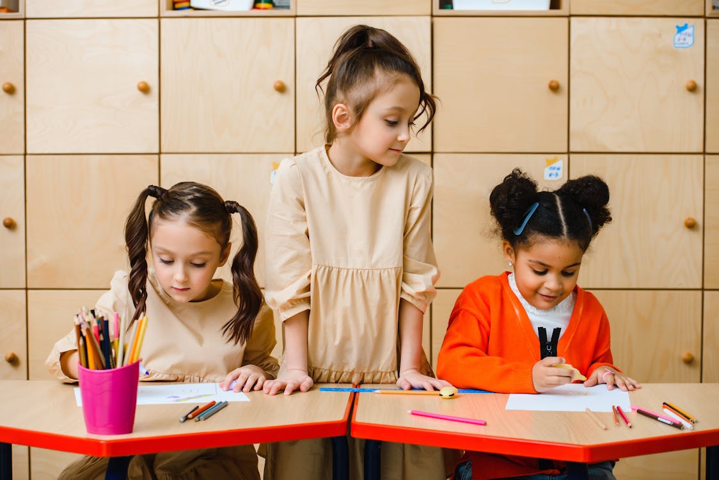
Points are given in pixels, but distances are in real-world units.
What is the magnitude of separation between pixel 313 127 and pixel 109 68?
0.80 m

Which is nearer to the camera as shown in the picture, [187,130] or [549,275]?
[549,275]

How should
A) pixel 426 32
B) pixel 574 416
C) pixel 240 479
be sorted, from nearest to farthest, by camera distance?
pixel 574 416 < pixel 240 479 < pixel 426 32

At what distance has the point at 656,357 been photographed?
7.97ft

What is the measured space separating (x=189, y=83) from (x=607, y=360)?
173 cm

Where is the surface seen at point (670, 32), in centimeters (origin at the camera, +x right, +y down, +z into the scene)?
(115, -77, 239)

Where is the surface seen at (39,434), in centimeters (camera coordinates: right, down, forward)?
(-52, 32, 104)

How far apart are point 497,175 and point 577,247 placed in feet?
2.90

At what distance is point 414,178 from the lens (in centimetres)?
153

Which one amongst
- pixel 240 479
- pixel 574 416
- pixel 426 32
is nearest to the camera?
pixel 574 416

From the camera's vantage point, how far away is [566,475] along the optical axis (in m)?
1.35

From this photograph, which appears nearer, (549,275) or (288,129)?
(549,275)

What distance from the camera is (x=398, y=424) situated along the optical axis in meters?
1.09

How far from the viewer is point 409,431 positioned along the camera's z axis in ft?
3.49

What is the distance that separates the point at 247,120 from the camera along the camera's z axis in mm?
2404

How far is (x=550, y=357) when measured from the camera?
1356 millimetres

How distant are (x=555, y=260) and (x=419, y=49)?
114 centimetres

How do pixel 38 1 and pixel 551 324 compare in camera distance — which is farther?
pixel 38 1

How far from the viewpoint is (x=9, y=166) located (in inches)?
95.7

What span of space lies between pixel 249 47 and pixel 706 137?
1735 mm

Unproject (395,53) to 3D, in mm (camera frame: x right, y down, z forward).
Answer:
(80, -422, 1458)

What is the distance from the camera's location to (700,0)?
7.79ft

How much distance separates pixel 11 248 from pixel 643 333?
2.40 meters
